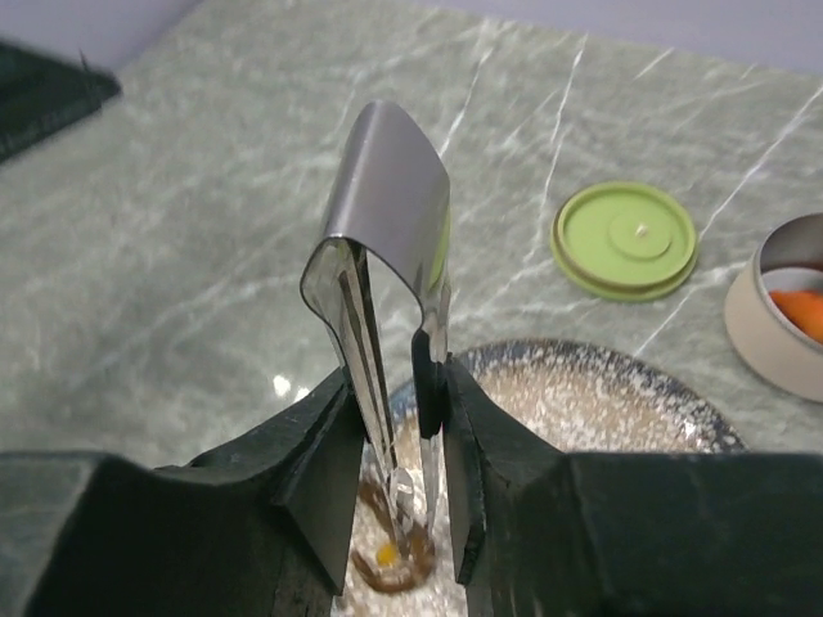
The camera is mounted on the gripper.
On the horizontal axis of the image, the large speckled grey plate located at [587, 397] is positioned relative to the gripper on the right.
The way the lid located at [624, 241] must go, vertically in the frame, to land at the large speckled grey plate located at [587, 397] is down.
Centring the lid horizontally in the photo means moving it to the left.
